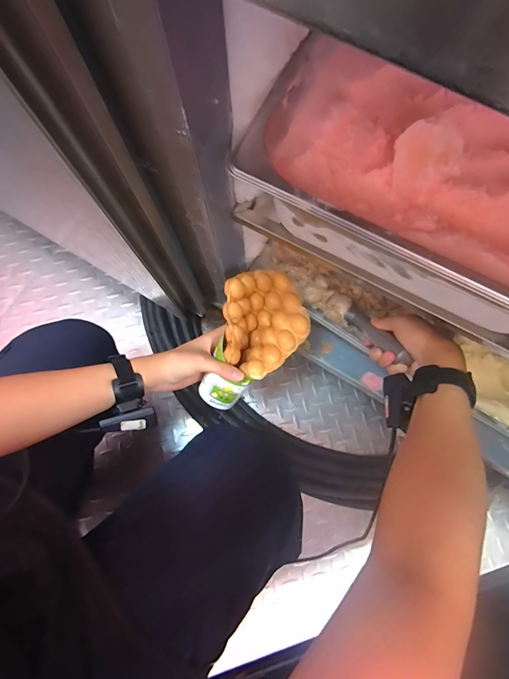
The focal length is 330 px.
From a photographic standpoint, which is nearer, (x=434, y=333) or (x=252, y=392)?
(x=434, y=333)

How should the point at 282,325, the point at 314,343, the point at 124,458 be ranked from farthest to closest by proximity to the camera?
the point at 124,458
the point at 314,343
the point at 282,325

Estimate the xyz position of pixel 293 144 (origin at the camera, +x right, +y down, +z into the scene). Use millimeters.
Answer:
(34, -173, 294)

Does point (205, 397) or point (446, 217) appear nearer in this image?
point (446, 217)

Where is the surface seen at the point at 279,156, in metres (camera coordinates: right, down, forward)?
(0.022, -0.162, 0.293)

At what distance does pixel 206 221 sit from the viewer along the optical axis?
0.34m

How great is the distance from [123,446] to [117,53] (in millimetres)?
718

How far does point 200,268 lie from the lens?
1.833ft

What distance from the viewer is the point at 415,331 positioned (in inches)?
16.01

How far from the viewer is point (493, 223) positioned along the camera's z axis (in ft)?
1.06

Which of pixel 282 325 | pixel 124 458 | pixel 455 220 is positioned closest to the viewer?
pixel 455 220

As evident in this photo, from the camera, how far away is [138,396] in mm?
433

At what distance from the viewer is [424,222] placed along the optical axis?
0.938 feet

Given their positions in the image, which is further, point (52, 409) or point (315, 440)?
point (315, 440)

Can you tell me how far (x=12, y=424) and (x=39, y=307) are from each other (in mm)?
595

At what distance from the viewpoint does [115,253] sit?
3.385 ft

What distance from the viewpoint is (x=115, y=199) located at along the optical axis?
1.403ft

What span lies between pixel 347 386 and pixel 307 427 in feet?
0.43

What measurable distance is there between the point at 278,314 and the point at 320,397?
368 millimetres

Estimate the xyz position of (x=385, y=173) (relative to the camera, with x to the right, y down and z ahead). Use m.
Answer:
(0.123, -0.155, 0.310)

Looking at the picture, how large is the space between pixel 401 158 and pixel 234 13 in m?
0.18

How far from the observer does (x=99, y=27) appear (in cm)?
18.2

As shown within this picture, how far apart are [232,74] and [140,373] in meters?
0.32
